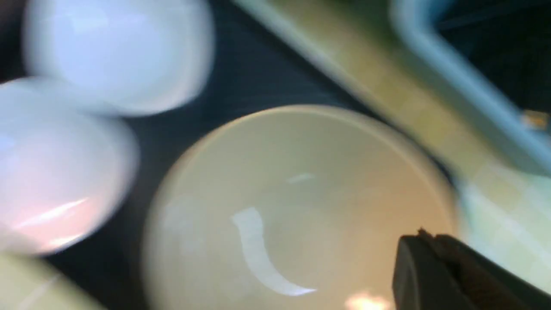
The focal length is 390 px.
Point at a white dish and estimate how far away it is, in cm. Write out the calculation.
Location: (125, 48)
Edges: (25, 57), (213, 57)
Apparent span = 213 - 25 = 188 px
Real span ≈ 16.1 cm
Distance = focal length · real span / apparent span = 390 · 16.1 / 188 = 33.4 cm
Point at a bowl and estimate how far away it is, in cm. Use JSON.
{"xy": [293, 196], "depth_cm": 33.6}
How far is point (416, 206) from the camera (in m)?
0.291
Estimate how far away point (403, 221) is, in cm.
30.1
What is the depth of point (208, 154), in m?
0.282
